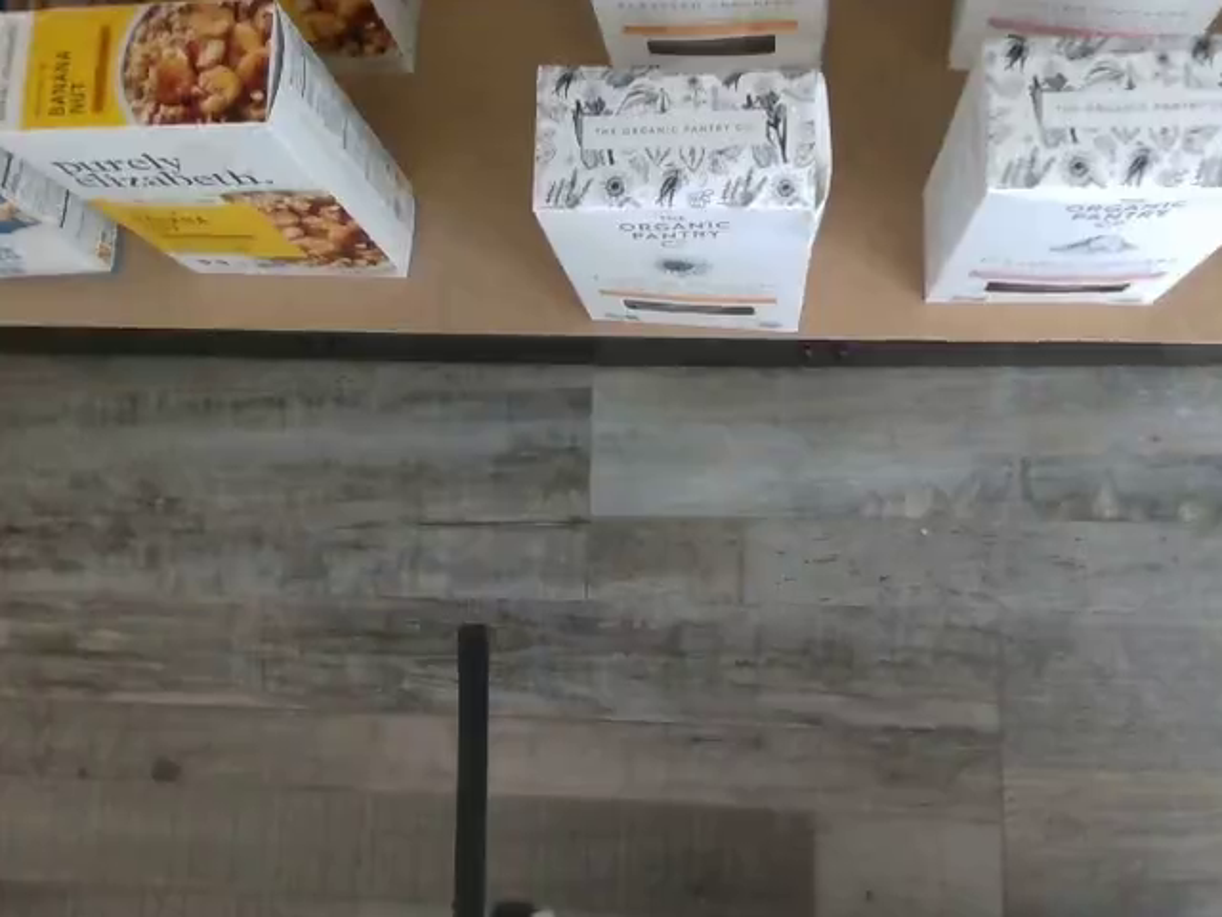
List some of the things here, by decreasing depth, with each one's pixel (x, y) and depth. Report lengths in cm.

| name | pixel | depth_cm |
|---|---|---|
| yellow white granola box | [210, 132] | 49.2 |
| white cracker box | [663, 197] | 47.9 |
| white cracker box | [1066, 169] | 46.5 |

